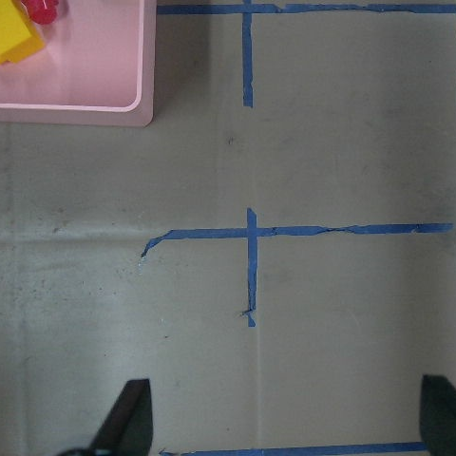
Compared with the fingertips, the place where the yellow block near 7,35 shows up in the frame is higher.
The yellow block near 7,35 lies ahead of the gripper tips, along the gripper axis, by 29.1 centimeters.
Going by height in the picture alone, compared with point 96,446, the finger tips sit higher.
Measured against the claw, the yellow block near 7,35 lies left.
